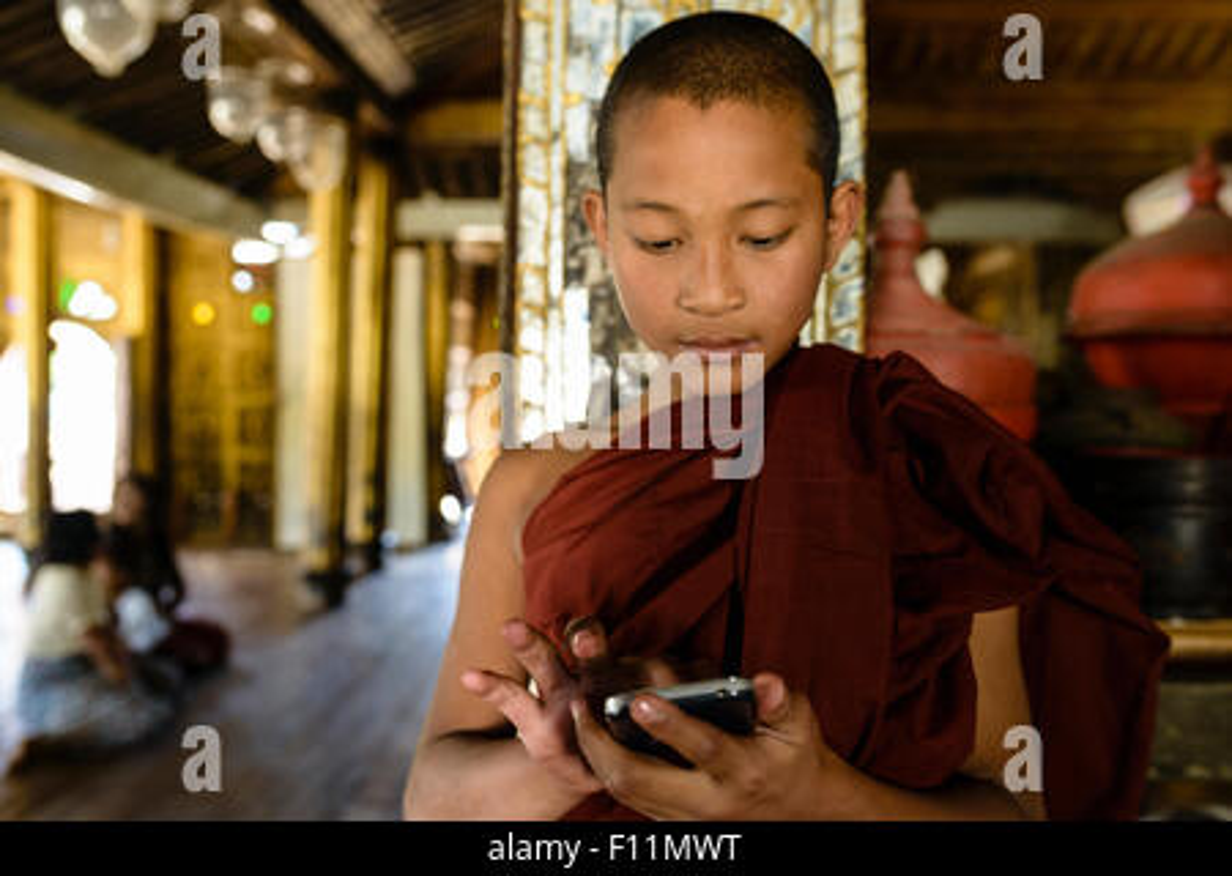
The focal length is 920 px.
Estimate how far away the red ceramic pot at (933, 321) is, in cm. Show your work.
Endpoints: (878, 205), (1033, 436)
Real size ~ 38.8 cm
Size in pixels = sqrt((1033 - 878)**2 + (436 - 205)**2) = 278 px
Depth = focal length * real size / size in pixels = 920 * 38.8 / 278 = 128.4 cm
